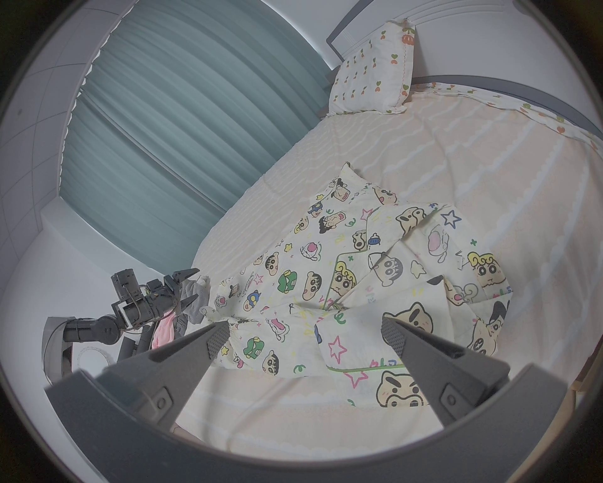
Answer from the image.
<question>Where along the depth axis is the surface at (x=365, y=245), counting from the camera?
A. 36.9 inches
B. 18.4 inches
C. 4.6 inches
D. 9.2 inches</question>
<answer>D</answer>
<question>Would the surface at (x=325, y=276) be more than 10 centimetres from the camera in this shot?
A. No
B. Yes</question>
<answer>B</answer>
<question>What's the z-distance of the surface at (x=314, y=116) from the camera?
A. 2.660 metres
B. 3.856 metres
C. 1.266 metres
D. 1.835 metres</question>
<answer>C</answer>
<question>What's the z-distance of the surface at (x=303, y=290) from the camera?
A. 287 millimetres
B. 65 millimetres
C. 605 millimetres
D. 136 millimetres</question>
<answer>A</answer>
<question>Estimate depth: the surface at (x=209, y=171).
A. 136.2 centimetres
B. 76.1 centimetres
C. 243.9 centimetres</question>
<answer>A</answer>
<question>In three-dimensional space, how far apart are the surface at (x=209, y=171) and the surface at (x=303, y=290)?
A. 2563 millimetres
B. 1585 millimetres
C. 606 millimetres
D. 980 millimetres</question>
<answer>B</answer>
